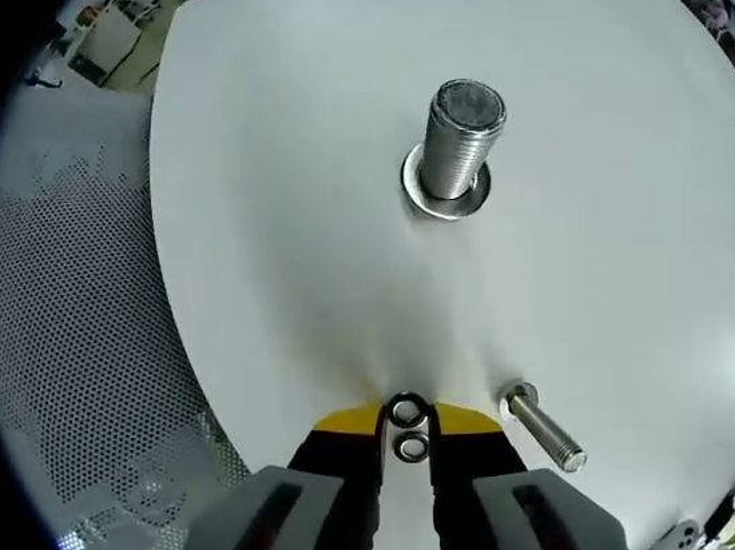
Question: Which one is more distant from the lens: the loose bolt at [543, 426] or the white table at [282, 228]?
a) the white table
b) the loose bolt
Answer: a

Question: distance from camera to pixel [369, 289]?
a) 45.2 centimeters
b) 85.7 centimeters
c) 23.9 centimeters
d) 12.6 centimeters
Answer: d

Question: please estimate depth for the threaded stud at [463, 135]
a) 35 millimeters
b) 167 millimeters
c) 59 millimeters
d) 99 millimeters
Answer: c

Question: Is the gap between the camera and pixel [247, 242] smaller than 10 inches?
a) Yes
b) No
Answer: a

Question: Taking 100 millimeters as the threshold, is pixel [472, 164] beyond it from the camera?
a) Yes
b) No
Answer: b

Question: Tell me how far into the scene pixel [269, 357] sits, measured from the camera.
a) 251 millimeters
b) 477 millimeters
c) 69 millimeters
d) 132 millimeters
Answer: d

